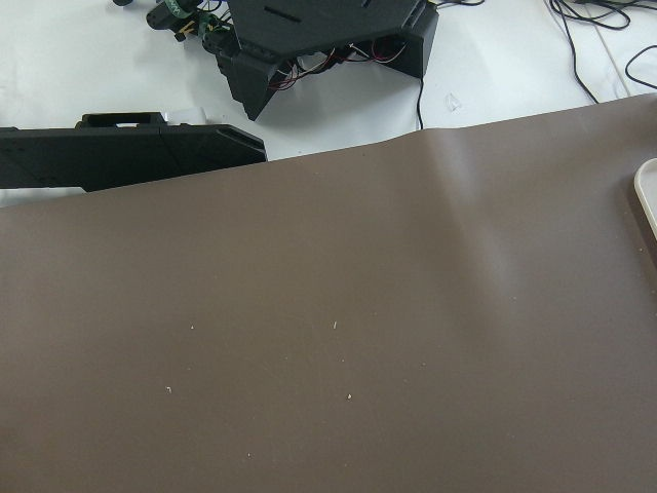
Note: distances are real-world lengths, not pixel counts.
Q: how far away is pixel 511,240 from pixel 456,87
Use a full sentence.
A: The real-world distance between pixel 456,87 and pixel 511,240 is approximately 0.306 meters.
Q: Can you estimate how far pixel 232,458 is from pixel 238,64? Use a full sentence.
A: The distance separating pixel 238,64 and pixel 232,458 is roughly 0.450 meters.
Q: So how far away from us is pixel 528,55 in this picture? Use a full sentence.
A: From where the picture was taken, pixel 528,55 is about 0.741 meters away.
